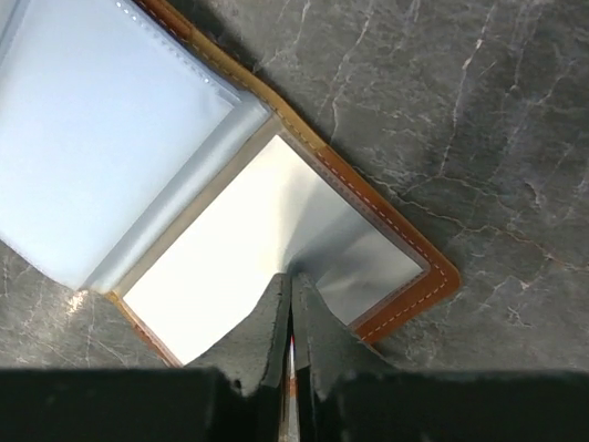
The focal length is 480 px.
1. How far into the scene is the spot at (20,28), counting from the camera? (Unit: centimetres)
The spot at (20,28) sits about 12.7cm away.
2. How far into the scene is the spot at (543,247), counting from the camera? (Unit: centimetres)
The spot at (543,247) sits about 13.1cm away.
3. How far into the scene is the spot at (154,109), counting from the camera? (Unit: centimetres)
The spot at (154,109) sits about 12.9cm away.
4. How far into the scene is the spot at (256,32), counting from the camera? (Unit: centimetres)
The spot at (256,32) sits about 12.2cm away.
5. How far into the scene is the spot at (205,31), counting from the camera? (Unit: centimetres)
The spot at (205,31) sits about 12.5cm away.
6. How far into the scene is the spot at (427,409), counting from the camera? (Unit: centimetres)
The spot at (427,409) sits about 3.2cm away.
